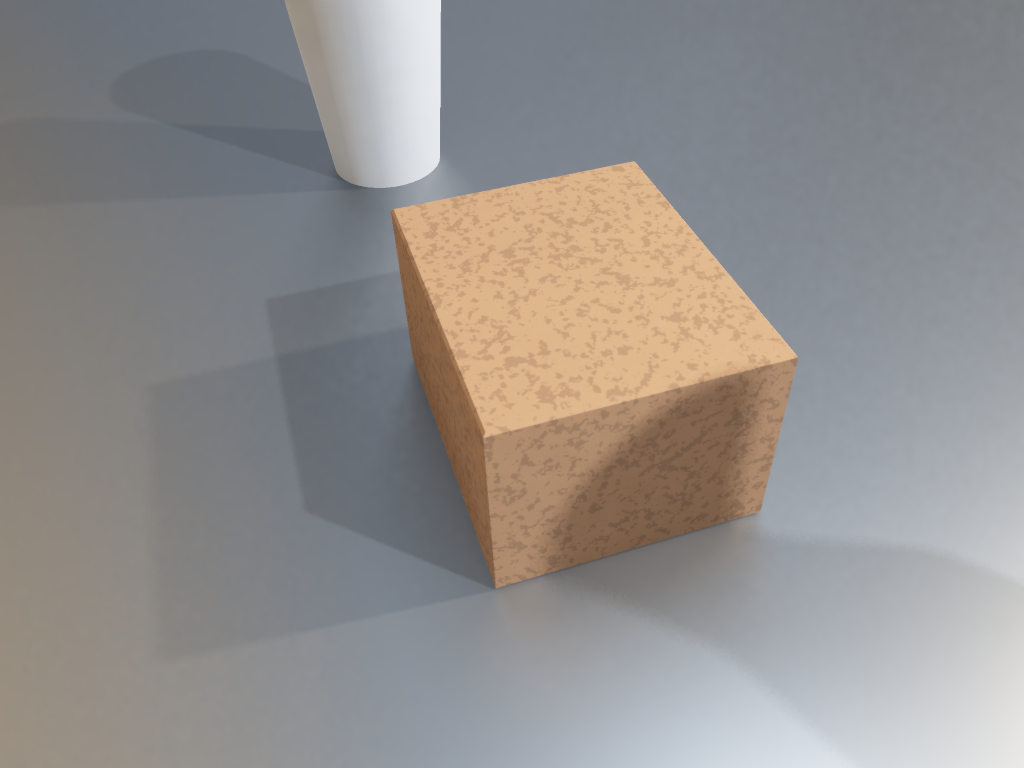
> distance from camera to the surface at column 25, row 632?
About 0.238 metres.
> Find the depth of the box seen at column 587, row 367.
About 0.216 metres.
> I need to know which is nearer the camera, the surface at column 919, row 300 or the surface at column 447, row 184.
The surface at column 919, row 300.
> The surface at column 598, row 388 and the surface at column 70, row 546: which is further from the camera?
The surface at column 70, row 546.
